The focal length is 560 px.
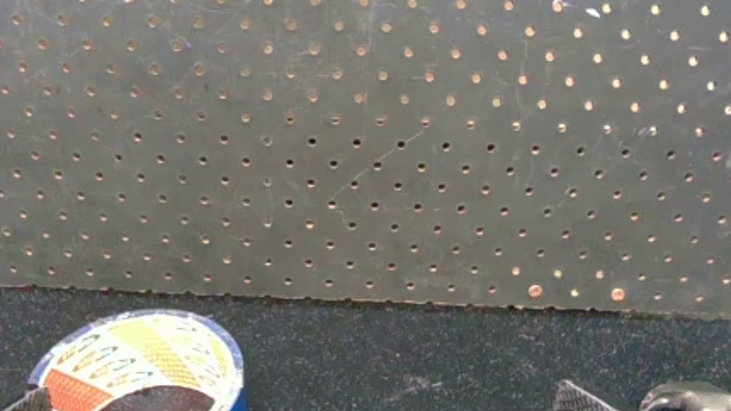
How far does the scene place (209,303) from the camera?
0.348 m

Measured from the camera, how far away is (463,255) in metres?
0.354

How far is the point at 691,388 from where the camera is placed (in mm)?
301

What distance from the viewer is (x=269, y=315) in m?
0.343

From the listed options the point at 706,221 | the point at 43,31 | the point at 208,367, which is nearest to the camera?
the point at 208,367

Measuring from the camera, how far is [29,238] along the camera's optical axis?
0.335m

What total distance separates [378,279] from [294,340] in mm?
67

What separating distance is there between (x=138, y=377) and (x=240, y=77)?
0.173 meters

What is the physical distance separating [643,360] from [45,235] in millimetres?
370

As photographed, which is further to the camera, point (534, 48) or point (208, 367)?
point (534, 48)

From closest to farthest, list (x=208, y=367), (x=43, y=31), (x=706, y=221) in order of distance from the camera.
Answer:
(x=208, y=367)
(x=43, y=31)
(x=706, y=221)

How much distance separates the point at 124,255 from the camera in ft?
1.121

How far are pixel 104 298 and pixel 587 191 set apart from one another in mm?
306

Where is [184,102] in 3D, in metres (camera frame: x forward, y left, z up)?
(0.314, 0.105, 0.060)

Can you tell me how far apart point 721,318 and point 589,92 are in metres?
0.175

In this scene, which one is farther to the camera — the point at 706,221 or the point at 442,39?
the point at 706,221

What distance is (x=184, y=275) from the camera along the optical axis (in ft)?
1.142

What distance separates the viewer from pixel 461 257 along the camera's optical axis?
35.4cm

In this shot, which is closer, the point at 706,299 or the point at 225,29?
the point at 225,29

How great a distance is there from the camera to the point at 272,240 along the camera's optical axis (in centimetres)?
34.4

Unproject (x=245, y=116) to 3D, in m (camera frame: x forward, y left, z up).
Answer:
(0.319, 0.070, 0.052)

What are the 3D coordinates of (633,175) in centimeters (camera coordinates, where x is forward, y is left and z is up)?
(34.4, -15.4, 1.7)

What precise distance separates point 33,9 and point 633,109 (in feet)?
1.117
